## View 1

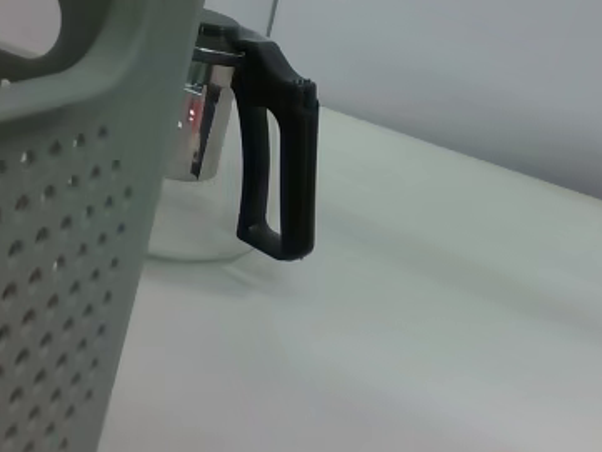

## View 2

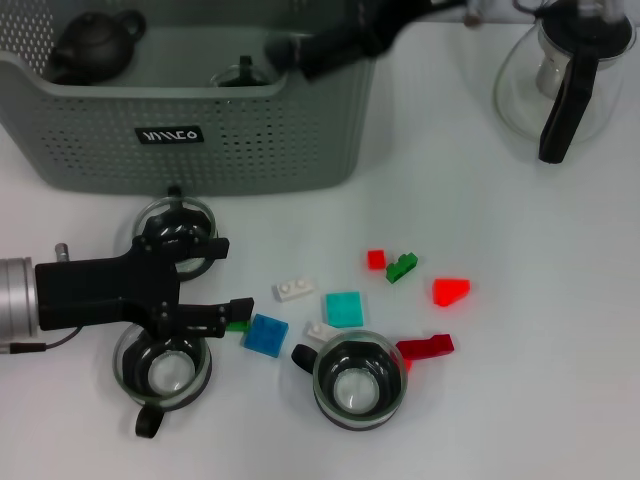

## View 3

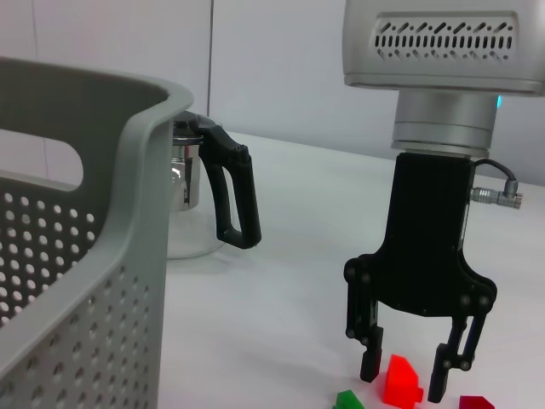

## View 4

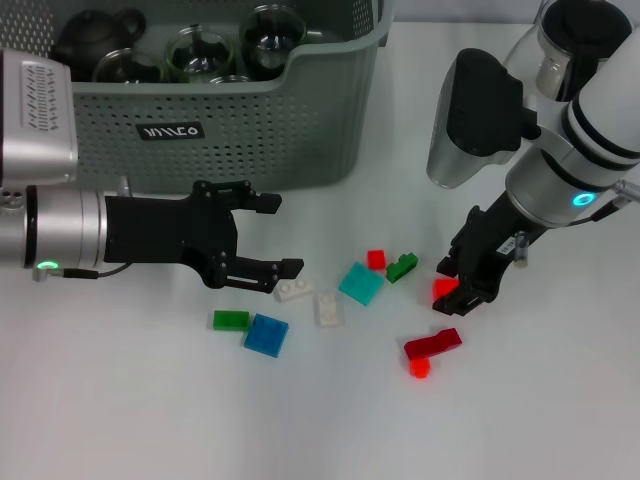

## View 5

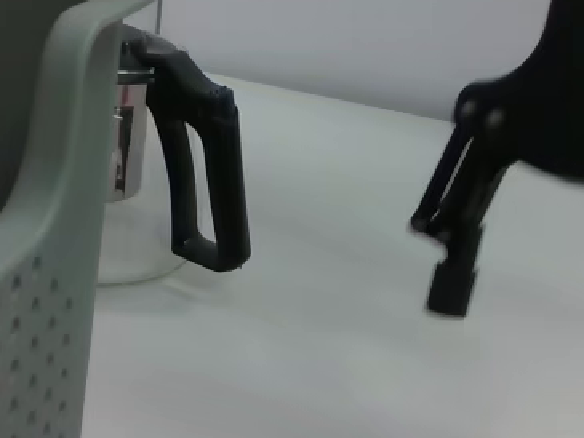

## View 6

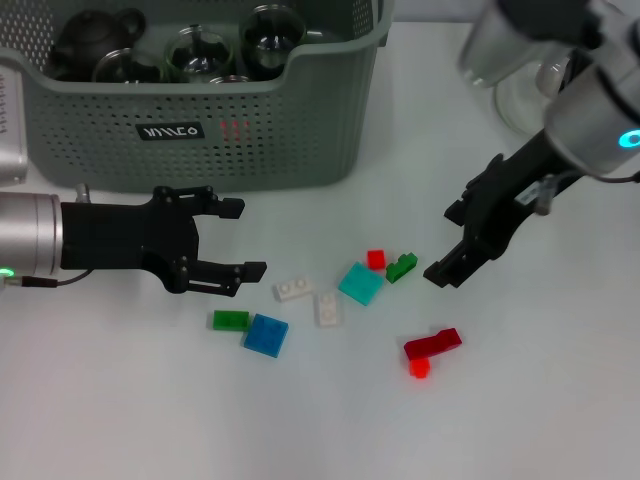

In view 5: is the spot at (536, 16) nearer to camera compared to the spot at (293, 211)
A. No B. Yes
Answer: A
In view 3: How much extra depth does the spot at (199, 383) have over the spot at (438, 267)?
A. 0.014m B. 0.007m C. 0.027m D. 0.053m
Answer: D
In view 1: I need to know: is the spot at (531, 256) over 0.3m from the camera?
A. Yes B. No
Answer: A
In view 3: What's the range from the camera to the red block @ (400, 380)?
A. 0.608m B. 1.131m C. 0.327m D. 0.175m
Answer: C
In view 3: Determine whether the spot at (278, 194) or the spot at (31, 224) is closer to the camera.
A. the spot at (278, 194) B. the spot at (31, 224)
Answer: B
